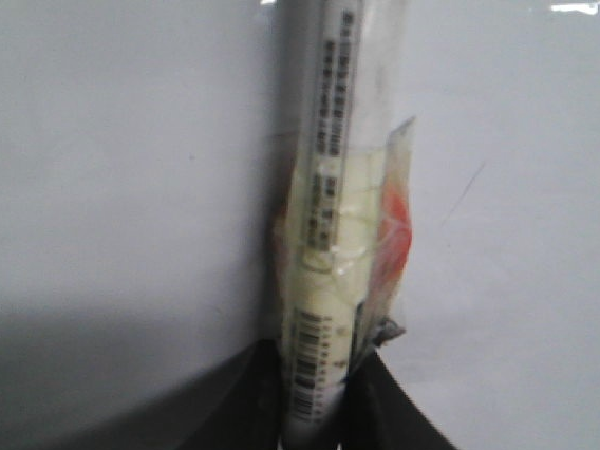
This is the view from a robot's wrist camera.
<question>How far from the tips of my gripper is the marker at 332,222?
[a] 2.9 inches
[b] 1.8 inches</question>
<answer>b</answer>
